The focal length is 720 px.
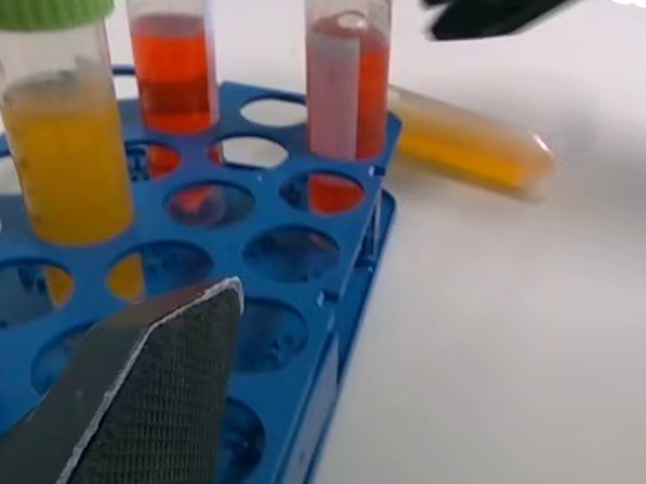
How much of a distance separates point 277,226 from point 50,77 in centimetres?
7.3

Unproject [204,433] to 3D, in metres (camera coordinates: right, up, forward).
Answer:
(-0.014, -0.023, 0.088)

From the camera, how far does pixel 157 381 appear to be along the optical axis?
0.076m

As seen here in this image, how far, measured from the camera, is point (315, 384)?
182 millimetres

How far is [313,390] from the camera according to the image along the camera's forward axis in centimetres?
18.0

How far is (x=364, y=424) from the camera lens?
0.721 feet

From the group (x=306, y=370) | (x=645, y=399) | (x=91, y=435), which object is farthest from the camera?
(x=645, y=399)

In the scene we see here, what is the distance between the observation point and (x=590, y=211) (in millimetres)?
317

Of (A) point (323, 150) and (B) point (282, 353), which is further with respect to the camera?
(A) point (323, 150)

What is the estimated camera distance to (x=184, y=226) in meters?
0.221

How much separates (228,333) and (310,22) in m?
0.168

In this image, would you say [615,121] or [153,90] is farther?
[615,121]

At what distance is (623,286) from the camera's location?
0.275 metres

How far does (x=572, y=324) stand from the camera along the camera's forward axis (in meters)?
0.255

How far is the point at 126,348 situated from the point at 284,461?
0.095 metres

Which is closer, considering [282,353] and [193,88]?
[282,353]

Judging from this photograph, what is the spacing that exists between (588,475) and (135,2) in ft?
0.681

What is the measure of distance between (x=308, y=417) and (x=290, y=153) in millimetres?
109

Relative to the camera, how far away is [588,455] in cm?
20.9

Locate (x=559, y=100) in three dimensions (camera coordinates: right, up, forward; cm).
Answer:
(13.8, 8.3, 40.9)

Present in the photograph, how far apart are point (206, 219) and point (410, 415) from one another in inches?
3.54

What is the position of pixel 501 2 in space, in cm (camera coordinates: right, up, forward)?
(7.4, 10.0, 29.3)

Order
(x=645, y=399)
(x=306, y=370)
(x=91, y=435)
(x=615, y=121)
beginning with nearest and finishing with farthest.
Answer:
1. (x=91, y=435)
2. (x=306, y=370)
3. (x=645, y=399)
4. (x=615, y=121)
